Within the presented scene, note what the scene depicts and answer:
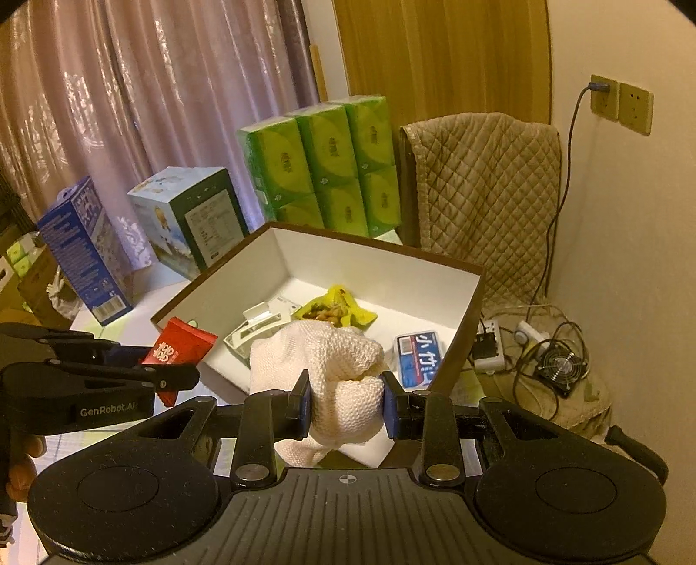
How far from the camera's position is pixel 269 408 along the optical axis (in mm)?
83

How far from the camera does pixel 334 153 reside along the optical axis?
19.11 inches

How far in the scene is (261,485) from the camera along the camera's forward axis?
0.054m

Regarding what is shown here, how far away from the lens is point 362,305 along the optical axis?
48.7cm

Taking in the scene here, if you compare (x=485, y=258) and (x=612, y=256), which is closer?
(x=612, y=256)

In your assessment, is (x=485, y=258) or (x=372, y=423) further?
(x=485, y=258)

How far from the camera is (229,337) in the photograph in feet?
1.434

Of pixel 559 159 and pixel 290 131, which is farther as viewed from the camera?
pixel 559 159

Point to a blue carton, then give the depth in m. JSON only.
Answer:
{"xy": [82, 252], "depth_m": 0.458}

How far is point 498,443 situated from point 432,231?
0.663 m

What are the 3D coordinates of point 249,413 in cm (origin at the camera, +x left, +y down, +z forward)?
(2.6, 3.0, 8.0)

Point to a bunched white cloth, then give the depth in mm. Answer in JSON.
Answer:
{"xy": [335, 373], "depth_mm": 129}

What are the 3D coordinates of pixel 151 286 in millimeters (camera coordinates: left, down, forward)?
(442, -33, 636)

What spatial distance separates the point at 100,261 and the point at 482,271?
647 millimetres

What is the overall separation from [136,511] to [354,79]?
26.40 inches

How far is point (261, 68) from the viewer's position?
106.8 centimetres

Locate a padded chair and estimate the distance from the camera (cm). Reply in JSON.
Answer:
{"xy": [483, 195], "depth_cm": 65.4}

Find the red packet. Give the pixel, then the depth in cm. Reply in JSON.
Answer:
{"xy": [180, 350], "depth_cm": 20.8}

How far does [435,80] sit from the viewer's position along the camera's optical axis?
53.3 centimetres

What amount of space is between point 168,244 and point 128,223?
1.164m

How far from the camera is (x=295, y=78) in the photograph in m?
1.109
